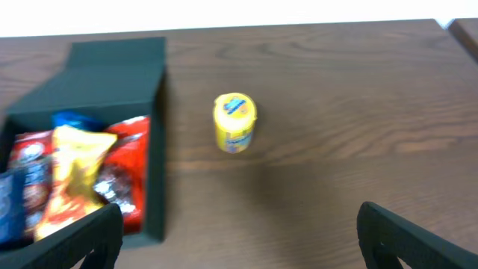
Which side of the lid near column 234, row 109, left or right in the camera view, faces away from the yellow biscuit packet near column 82, row 146?
=> right
Which side edge, left or right, would the yellow biscuit packet near column 82, row 146 leave the frame through if it took the shortest horizontal path out?
=> left
Nudging the box near column 105, row 87 so it sits further from the image's vertical centre line means moving it which way, left or right?
=> left
If the blue mint packet near column 12, row 178 were slid straight up to the top edge of the photo, would it still be in the left half?
=> yes
Working up from the photo's lower edge, would the blue mint packet near column 12, row 178 be met sooner than the lid?
=> yes
Would cropping away the left half of the photo leave the blue mint packet near column 12, row 178 in it?
=> no
